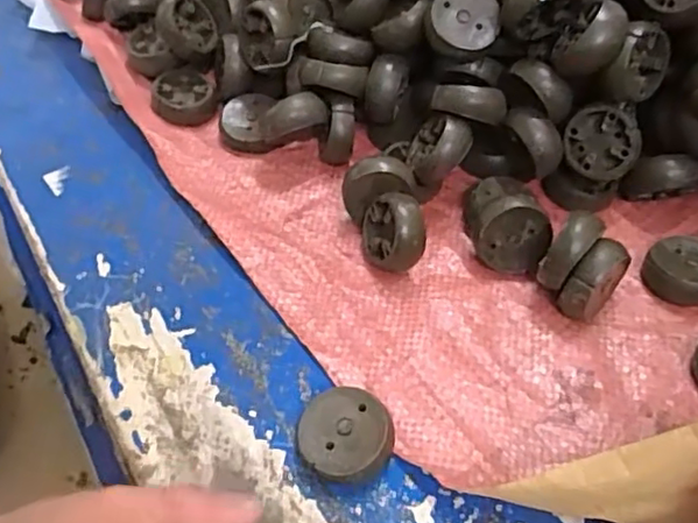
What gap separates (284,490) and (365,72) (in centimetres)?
29.8

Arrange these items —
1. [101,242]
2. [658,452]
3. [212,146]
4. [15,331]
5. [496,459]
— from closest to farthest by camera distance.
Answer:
[658,452]
[496,459]
[101,242]
[212,146]
[15,331]

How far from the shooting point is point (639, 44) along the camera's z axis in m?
0.447

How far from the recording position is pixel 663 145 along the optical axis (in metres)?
0.490

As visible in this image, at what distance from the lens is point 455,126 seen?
0.463 meters

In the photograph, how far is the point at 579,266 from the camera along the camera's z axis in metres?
0.413

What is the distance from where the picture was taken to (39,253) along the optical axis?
0.480 metres

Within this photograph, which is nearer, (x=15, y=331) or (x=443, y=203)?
(x=443, y=203)

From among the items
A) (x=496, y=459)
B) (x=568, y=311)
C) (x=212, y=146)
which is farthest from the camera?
(x=212, y=146)

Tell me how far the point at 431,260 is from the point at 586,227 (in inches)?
4.15

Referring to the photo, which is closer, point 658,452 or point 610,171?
point 658,452

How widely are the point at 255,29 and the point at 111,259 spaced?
0.204 meters

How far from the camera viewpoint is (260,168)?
53.1 cm

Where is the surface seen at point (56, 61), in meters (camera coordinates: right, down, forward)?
(-0.260, -0.178, 0.612)

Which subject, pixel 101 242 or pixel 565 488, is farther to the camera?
pixel 101 242

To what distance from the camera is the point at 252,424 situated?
39.6cm

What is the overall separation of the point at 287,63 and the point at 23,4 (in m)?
0.307

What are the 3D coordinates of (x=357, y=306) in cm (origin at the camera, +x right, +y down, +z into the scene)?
(0.5, 2.9, 44.8)

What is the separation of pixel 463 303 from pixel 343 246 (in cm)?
9.4

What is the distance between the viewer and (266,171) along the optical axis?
530 mm

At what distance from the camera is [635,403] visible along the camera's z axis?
401mm

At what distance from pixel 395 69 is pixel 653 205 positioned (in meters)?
0.215

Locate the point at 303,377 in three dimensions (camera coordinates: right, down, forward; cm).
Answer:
(-2.7, 7.1, 41.8)
